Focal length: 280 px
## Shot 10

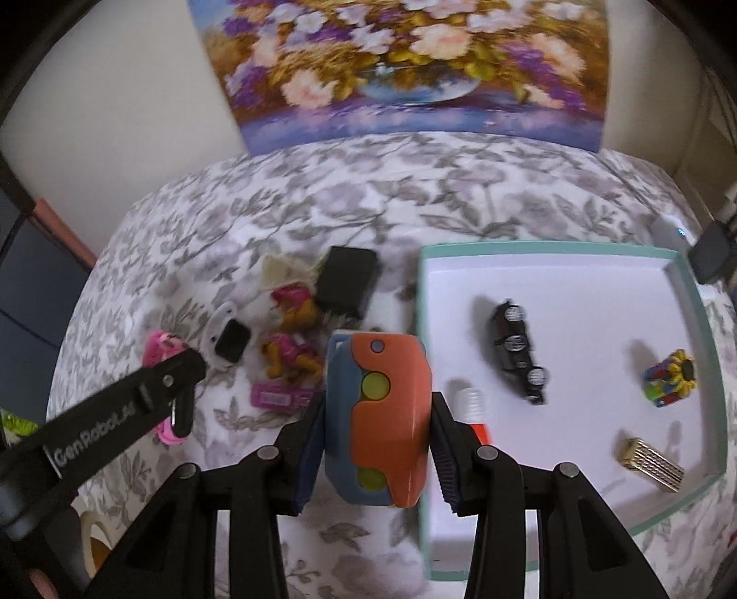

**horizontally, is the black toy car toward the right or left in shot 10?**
right

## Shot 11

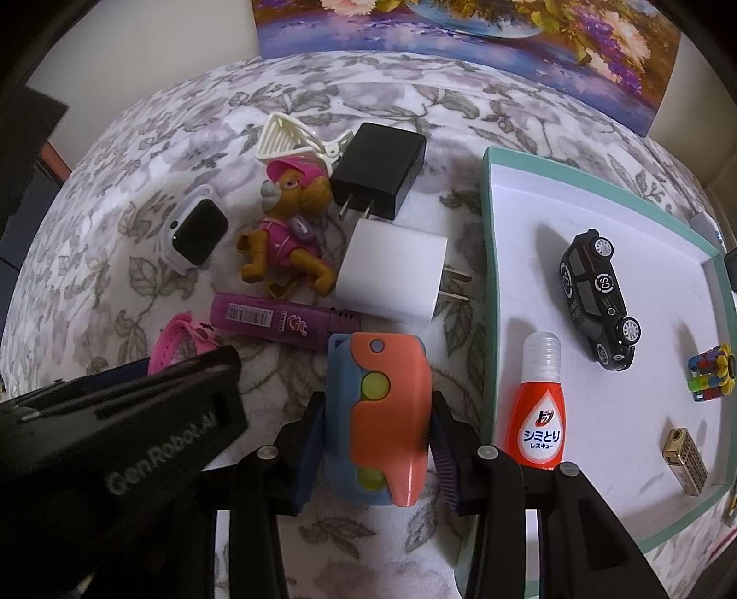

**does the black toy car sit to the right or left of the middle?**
right

